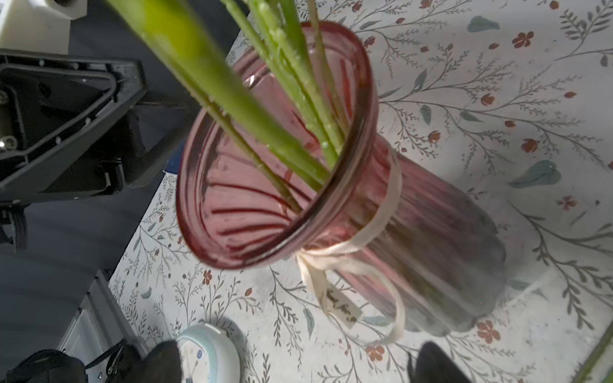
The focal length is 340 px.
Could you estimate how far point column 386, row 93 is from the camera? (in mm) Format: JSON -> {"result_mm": 382}
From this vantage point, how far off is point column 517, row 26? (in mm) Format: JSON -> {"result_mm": 314}
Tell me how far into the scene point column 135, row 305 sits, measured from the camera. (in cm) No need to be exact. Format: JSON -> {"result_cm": 54}
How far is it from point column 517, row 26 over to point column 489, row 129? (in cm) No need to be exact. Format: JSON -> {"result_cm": 10}
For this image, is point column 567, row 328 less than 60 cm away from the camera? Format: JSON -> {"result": true}
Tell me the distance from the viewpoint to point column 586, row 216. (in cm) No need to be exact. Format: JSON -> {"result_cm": 24}
